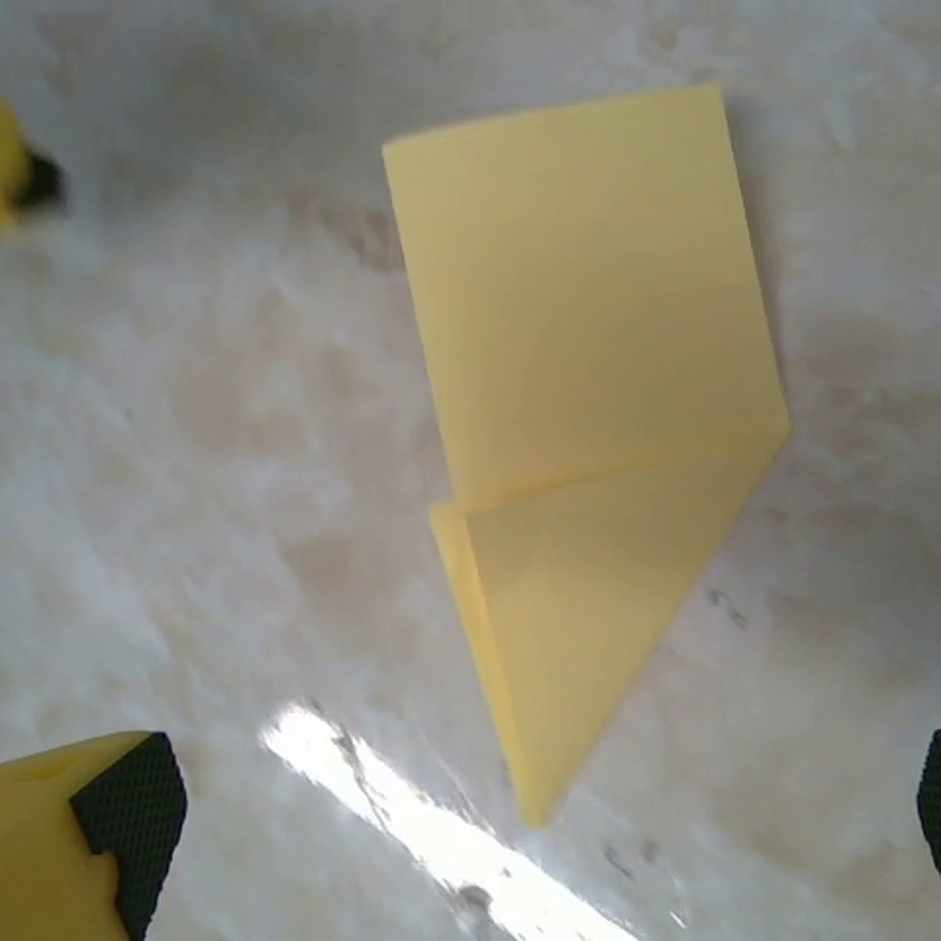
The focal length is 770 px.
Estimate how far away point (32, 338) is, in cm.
31.5
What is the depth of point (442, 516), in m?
0.218
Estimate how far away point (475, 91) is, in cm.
27.5
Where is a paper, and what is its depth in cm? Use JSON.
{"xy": [612, 412], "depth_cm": 21.2}
